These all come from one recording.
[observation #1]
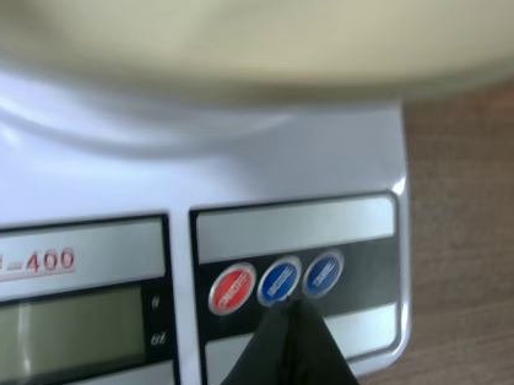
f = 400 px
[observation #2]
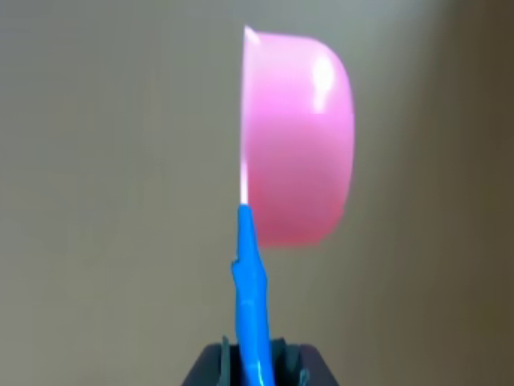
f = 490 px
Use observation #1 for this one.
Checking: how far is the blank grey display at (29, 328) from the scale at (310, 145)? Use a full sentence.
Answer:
The actual distance between the blank grey display at (29, 328) and the scale at (310, 145) is close to 87mm.
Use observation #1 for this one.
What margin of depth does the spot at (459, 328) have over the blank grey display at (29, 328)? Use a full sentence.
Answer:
The camera's distance to the spot at (459, 328) is greater than its distance to the blank grey display at (29, 328) by 59mm.
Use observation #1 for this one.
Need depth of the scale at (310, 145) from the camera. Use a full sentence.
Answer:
The distance between the lens and the scale at (310, 145) is 120mm.
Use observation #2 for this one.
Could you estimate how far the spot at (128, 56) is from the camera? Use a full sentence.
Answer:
The estimated depth of the spot at (128, 56) from the camera is 462mm.
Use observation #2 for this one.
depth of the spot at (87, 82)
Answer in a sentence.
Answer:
The distance from the camera to the spot at (87, 82) comes out to 456mm.
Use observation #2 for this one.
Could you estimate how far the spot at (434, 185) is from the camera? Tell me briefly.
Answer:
The depth at the spot at (434, 185) is 572mm.
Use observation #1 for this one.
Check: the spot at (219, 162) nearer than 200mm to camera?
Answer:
yes
